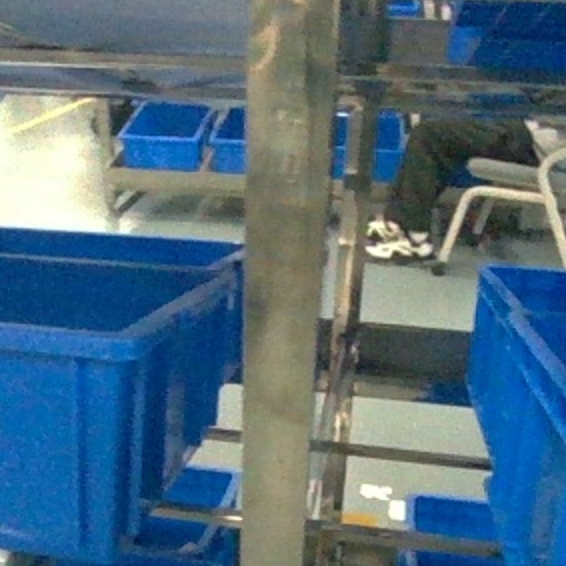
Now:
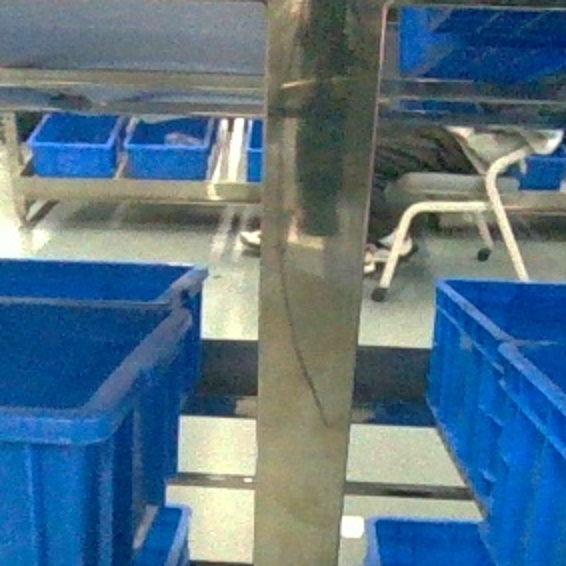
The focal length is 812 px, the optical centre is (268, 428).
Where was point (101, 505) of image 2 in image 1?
[133, 418]
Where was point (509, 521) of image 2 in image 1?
[505, 468]
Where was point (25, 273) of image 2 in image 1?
[98, 244]
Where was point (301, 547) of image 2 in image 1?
[278, 441]
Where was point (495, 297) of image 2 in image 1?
[536, 284]
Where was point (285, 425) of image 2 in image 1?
[267, 336]
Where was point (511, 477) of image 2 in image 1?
[508, 429]
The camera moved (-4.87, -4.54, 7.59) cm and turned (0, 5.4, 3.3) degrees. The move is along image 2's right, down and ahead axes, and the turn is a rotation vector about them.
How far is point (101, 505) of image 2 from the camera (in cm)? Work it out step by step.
Same point in image 1: (133, 418)
Lens distortion: small
Without the rotation = (133, 418) rotated by (0, -5.4, -3.3) degrees = (53, 428)
Disparity in y = 428 - 505 = -77 px
Pixels from centre = 428 - 428 = 0 px
Depth = (focal length * move down - pixels from centre * move ahead) / disparity = (812 * (-4.54) - 0 * 7.59) / (-77) = (-3686.48 - 0) / (-77) = -3686.48 / (-77) = 47.9 cm
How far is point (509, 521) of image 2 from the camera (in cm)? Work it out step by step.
Same point in image 1: (505, 468)
Lens distortion: small
Without the rotation = (505, 468) rotated by (0, -5.4, -3.3) degrees = (426, 456)
Disparity in x = 426 - 509 = -83 px
Pixels from centre = 426 - 268 = 158 px
Depth = (focal length * move right - pixels from centre * move ahead) / disparity = (812 * (-4.87) - 158 * 7.59) / (-83) = (-3954.44 - 1199.22) / (-83) = -5153.66 / (-83) = 62.1 cm
